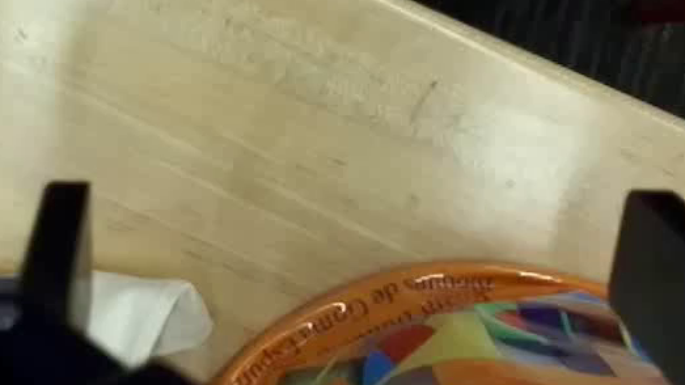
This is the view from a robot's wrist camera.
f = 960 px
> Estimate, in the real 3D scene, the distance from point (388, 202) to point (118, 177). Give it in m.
0.112
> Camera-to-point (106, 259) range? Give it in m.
0.396
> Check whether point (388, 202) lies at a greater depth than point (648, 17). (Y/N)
N
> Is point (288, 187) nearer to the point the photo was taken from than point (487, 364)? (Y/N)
N
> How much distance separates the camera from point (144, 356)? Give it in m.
0.356
